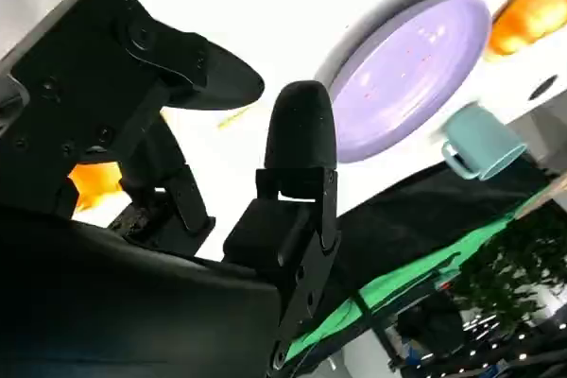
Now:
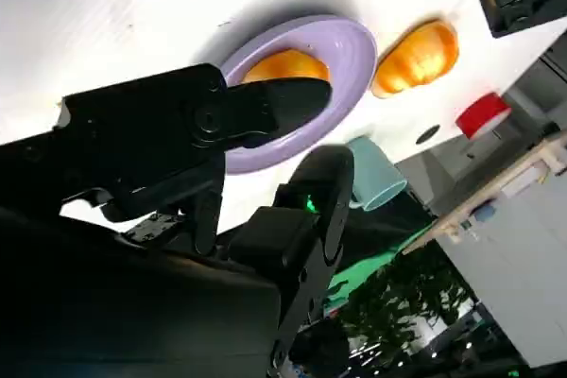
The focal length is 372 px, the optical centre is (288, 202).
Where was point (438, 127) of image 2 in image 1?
[554, 77]
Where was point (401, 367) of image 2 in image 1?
[523, 339]
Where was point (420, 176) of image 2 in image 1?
[530, 132]
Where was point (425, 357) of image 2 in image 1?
[552, 329]
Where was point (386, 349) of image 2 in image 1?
[504, 320]
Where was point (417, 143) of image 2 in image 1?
[530, 99]
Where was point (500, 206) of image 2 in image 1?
out of view
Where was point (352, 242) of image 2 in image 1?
[462, 213]
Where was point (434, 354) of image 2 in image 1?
[562, 326]
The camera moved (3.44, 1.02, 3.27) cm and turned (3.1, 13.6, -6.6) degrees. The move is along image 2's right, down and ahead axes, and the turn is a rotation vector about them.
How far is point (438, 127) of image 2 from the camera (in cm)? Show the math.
Same point in image 1: (554, 77)
Lens distortion: small
Corrected for the turn = (554, 77) rotated by (-3.1, -13.6, 6.6) degrees = (445, 135)
Disparity in y = 135 - 127 = 8 px, too small to triangulate
Depth ≈ 73.2 cm
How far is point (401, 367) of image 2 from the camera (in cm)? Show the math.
Same point in image 1: (523, 339)
Lens distortion: small
Corrected for the turn = (523, 339) rotated by (-3.1, -13.6, 6.6) degrees = (401, 366)
Disparity in y = 366 - 367 = -1 px, too small to triangulate
Depth ≈ 492.7 cm
